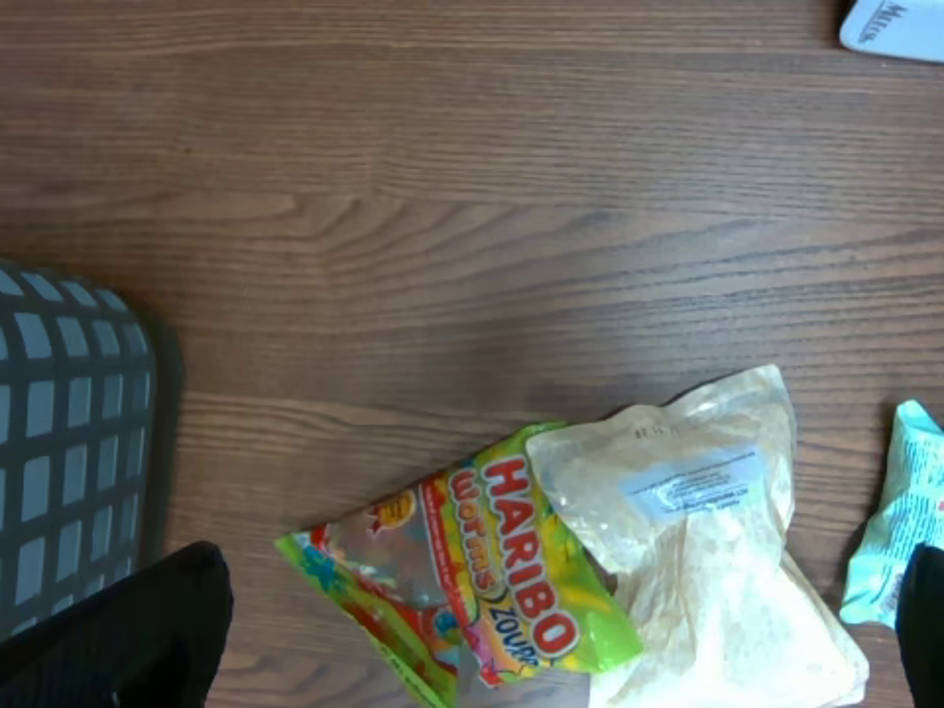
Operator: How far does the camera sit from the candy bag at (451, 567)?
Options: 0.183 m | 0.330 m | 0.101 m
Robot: 0.330 m
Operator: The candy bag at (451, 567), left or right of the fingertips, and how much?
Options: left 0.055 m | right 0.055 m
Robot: left 0.055 m
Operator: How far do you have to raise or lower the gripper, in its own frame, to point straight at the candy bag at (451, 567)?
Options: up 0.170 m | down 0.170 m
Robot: down 0.170 m
